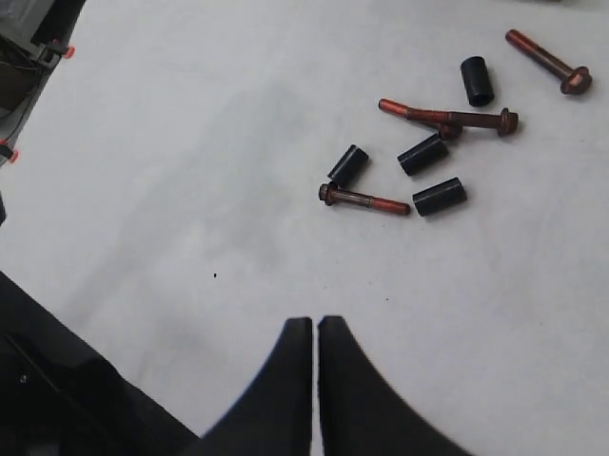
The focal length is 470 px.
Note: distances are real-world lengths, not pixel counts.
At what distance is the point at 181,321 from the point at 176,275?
0.149 ft

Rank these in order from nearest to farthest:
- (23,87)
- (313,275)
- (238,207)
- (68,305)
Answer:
1. (313,275)
2. (238,207)
3. (68,305)
4. (23,87)

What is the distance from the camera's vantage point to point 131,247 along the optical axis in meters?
0.48

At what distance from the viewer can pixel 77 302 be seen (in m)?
0.50

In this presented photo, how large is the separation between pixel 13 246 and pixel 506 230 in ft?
1.86

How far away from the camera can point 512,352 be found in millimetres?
293

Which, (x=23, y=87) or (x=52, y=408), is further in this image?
(x=23, y=87)

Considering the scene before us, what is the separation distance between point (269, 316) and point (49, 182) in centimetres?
38.0

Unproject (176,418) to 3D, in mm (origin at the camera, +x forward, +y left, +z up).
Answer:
(394, 113, -177)

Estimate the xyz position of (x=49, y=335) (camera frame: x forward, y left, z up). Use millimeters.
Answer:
(501, 280, -136)

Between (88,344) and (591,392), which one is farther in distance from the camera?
(88,344)

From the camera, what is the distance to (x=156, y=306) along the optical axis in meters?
0.44

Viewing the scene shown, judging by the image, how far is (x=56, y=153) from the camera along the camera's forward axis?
0.60m

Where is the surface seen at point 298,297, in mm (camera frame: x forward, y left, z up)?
(375, 11, -73)

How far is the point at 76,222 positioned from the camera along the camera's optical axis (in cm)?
53.9

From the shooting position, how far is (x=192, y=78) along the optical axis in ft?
1.72

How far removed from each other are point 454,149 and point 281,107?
175mm

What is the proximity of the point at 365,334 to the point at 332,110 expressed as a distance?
19.7 centimetres

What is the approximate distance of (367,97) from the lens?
15.93 inches

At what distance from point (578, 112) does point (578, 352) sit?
0.520 ft

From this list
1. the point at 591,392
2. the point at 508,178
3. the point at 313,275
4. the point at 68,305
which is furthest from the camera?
the point at 68,305

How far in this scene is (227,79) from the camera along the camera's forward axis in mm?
496

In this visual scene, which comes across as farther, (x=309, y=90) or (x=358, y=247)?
(x=309, y=90)
